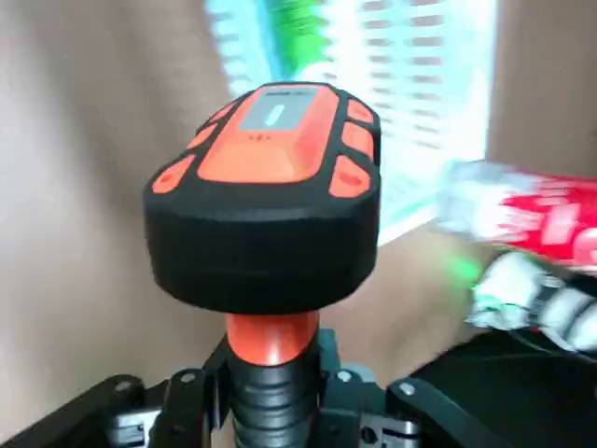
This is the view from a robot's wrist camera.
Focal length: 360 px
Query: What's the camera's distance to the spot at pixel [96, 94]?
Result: 36.7 cm
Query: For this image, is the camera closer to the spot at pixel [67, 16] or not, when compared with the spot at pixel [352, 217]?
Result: Nope
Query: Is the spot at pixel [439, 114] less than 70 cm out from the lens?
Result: Yep
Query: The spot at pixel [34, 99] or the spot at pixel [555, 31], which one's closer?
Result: The spot at pixel [34, 99]
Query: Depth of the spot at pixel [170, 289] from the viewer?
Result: 9.2 cm
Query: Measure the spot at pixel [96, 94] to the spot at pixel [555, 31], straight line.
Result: 77.2 cm
